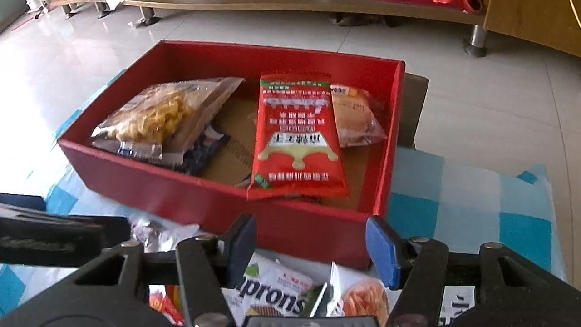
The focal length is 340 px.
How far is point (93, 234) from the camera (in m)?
0.118
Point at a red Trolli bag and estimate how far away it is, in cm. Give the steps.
Position in the image: (298, 146)
Edges: (256, 136), (337, 134)
Size in the image = sqrt((337 - 256)^2 + (136 - 134)^2) = 81 px
Real size ≈ 5.6 cm
Depth = focal length * real size / size in the image = 340 * 5.6 / 81 = 23.5 cm
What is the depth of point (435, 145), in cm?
63.3
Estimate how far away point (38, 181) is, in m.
0.304
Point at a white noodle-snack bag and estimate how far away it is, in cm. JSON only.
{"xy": [270, 289], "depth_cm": 21.2}
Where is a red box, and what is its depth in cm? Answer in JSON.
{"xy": [298, 228], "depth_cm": 20.8}
